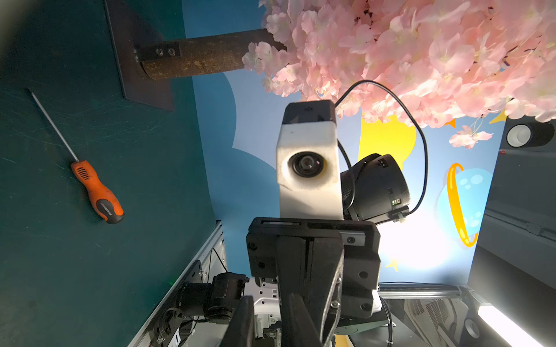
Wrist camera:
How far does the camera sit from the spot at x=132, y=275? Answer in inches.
That's 12.1 in.
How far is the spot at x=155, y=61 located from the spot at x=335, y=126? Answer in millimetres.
Just about 366 mm.
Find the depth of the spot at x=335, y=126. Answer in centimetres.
Looks like 10.5 cm.
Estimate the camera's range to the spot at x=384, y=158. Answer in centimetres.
21.0 cm from the camera.
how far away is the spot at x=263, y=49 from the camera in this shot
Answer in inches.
It's roughly 11.2 in from the lens.
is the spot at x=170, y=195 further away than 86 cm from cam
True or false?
False
